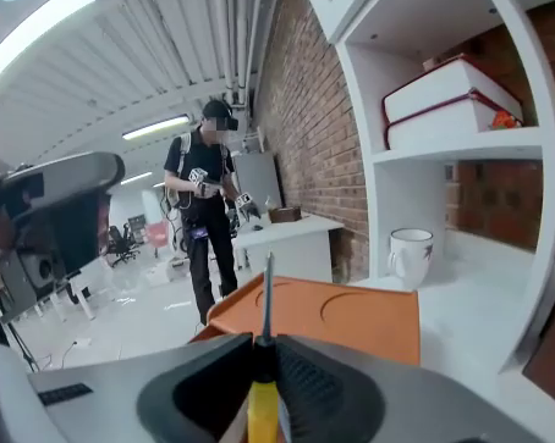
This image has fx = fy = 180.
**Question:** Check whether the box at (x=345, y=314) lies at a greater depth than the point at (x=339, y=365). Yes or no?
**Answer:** Yes

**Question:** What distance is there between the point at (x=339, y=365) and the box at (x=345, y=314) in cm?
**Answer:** 15.2 cm

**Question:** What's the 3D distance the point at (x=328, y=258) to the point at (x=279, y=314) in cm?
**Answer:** 86.8 cm

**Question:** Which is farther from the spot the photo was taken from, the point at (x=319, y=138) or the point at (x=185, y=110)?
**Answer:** The point at (x=185, y=110)

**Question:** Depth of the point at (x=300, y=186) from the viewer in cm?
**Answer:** 173.9 cm

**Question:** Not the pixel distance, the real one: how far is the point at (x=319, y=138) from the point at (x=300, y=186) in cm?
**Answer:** 64.0 cm

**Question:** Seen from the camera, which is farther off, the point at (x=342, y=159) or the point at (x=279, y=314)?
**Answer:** The point at (x=342, y=159)

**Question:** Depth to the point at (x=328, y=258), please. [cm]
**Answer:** 103.0 cm

